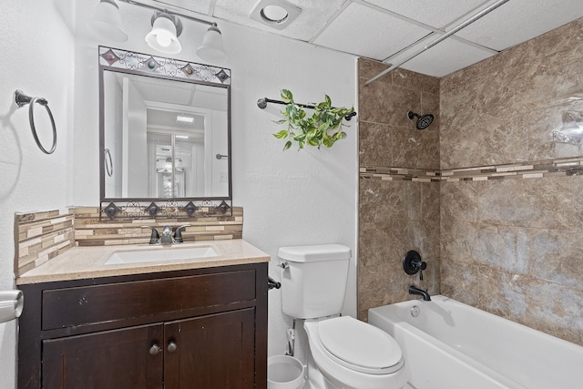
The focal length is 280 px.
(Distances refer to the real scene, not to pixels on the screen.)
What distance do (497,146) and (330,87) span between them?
127 cm

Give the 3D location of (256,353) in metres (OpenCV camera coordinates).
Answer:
(-0.15, 0.69, 1.23)

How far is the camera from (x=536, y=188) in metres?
1.81

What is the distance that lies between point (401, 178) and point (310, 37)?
4.03 feet

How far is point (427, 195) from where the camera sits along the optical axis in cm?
236

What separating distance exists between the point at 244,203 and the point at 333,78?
110 cm

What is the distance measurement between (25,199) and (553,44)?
2810mm

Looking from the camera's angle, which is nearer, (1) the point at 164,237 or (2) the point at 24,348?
(2) the point at 24,348

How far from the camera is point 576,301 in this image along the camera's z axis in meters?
1.63

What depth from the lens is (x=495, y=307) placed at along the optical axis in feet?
6.63

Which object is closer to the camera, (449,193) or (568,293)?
(568,293)

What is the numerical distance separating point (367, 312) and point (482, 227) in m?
1.06

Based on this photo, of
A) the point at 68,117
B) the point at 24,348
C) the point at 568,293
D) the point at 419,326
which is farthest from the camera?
the point at 419,326

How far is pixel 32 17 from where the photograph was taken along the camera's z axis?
1050 mm

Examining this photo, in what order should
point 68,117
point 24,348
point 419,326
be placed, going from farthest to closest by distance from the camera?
point 419,326
point 68,117
point 24,348

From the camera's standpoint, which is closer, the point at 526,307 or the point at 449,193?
the point at 526,307

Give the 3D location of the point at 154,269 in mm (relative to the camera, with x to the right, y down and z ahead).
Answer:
(-512, 279, 1061)

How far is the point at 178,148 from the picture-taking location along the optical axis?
5.27ft

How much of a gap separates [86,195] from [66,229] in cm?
19

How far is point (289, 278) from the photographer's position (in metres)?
1.70

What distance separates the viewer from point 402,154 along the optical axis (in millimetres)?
2254

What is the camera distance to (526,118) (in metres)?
1.87

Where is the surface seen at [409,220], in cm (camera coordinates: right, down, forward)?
(94, 20, 227)
